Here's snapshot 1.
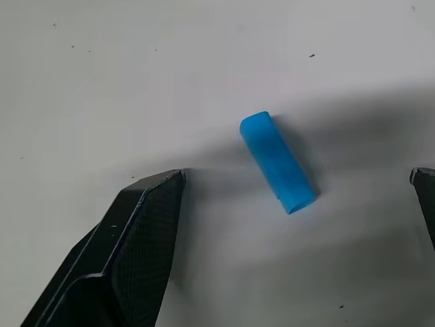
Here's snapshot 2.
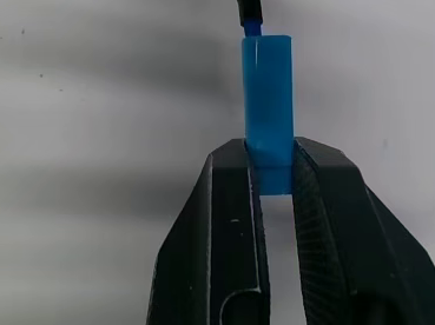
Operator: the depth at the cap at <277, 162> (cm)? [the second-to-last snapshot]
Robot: about 10.3 cm
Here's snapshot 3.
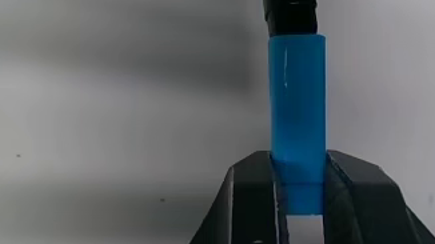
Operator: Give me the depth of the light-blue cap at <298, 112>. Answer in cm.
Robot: about 9.4 cm
